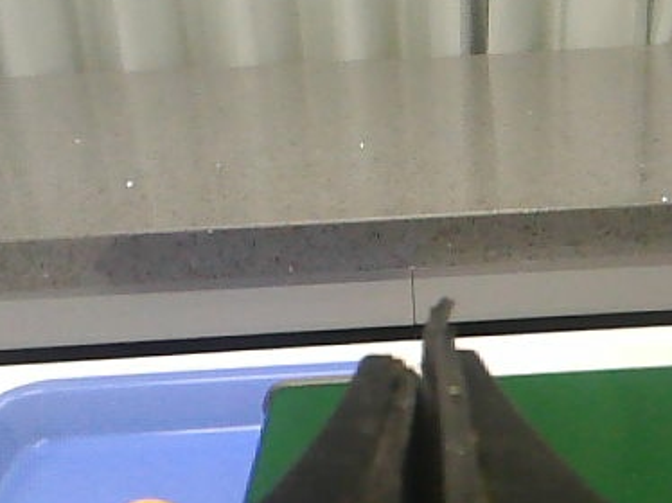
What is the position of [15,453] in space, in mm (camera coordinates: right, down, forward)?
(-186, 117, 545)

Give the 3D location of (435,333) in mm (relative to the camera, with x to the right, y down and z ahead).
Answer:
(14, 12, 126)

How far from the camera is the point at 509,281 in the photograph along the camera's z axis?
620 millimetres

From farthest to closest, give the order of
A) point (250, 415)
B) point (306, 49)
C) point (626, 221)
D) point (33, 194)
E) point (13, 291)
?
1. point (306, 49)
2. point (33, 194)
3. point (13, 291)
4. point (626, 221)
5. point (250, 415)

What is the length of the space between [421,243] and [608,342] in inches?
5.86

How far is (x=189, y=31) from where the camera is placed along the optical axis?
1.213 metres

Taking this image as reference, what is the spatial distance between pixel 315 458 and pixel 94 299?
1.900 feet

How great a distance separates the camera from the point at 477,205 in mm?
617

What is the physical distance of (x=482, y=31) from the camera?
120.4 centimetres

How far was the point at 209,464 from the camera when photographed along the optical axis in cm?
52.1

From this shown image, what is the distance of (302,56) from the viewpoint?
124.1 centimetres

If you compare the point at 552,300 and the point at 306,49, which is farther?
the point at 306,49

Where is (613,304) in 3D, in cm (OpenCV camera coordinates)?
(20.0, 3.9, 62.3)

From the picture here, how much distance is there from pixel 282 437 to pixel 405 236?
22.4cm

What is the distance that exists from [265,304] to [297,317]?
2.5 centimetres

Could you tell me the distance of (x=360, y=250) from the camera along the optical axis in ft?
2.021

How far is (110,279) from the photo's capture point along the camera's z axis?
2.088 ft

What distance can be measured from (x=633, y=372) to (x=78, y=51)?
3.272 ft

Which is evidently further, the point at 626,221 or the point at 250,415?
the point at 626,221

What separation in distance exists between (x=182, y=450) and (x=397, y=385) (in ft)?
1.474

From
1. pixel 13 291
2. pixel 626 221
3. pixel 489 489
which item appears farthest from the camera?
pixel 13 291

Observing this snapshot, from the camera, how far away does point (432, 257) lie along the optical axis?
2.018ft

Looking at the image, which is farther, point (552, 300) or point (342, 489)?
point (552, 300)
